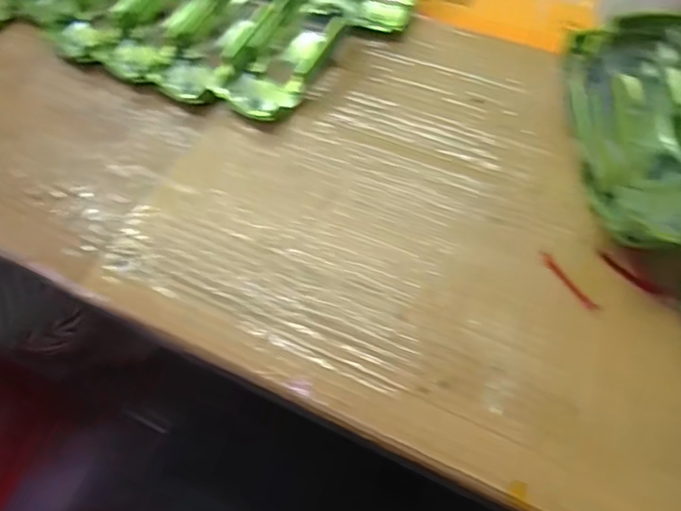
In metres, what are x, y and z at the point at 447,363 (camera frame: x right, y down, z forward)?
(0.057, 0.057, 0.292)

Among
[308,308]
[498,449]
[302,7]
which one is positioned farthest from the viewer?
[302,7]

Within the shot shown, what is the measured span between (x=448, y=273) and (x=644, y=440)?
0.127m

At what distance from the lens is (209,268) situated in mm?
326

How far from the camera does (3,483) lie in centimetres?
94.8

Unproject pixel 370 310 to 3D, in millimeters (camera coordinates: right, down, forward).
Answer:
(17, 31, 308)

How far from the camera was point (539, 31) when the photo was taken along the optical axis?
42.4 centimetres

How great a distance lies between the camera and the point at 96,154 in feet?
1.218

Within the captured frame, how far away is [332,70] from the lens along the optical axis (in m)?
0.421

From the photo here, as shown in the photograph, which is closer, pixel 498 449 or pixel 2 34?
pixel 498 449

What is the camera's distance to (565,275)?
1.041ft

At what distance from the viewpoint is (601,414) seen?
0.278 metres

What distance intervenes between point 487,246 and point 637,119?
0.374ft

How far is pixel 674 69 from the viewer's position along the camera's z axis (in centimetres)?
31.8

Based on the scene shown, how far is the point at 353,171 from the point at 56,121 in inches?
8.59

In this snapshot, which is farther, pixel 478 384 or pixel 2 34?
pixel 2 34

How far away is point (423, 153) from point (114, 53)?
25.1cm

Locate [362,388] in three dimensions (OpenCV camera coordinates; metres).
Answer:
(0.011, 0.070, 0.286)

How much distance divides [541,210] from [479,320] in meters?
0.086

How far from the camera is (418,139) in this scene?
0.373 metres

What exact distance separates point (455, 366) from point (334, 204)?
5.00 inches

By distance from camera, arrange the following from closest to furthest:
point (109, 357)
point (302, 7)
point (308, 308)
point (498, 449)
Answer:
point (498, 449) < point (308, 308) < point (302, 7) < point (109, 357)

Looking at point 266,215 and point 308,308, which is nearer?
point 308,308
